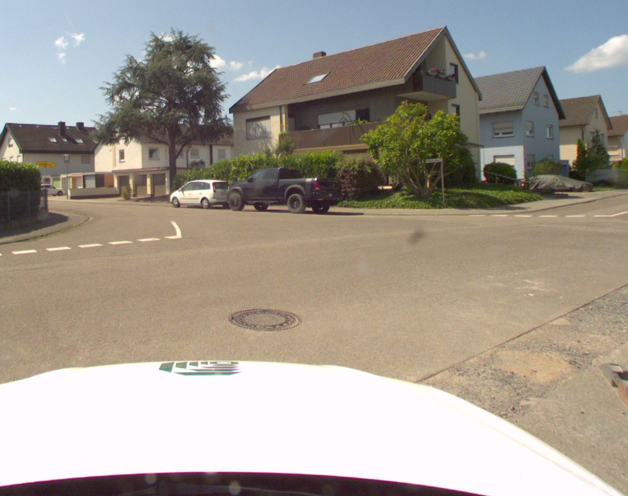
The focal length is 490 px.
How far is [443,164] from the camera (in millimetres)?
24733

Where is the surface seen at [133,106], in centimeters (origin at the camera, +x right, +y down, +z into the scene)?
(-1310, -1006, 3274)

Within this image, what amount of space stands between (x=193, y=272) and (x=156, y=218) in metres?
12.3

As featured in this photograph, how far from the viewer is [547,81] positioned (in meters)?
49.0

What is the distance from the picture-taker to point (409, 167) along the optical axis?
82.0ft

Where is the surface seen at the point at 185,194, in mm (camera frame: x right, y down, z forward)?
(-7310, -2893, 26888)

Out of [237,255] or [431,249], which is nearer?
[237,255]

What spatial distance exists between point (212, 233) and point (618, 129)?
272 feet

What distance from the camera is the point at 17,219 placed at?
53.0 ft

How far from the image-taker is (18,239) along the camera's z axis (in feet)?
41.9

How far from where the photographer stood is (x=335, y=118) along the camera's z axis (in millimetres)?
32731

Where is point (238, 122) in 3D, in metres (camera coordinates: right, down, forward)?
(-5.80, -9.33, 36.19)

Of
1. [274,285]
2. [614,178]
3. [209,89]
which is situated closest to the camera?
[274,285]

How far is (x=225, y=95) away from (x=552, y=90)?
31.1 metres

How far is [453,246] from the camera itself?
1019cm

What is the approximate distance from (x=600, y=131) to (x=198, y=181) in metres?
50.7

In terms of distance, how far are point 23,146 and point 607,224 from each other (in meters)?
66.6

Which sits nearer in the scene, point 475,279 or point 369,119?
point 475,279

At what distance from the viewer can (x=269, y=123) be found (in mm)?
34364

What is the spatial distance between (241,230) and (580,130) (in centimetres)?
5801

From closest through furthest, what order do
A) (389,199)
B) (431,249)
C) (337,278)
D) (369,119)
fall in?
(337,278), (431,249), (389,199), (369,119)

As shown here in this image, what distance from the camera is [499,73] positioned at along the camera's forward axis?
5000 cm

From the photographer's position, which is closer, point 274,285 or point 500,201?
point 274,285
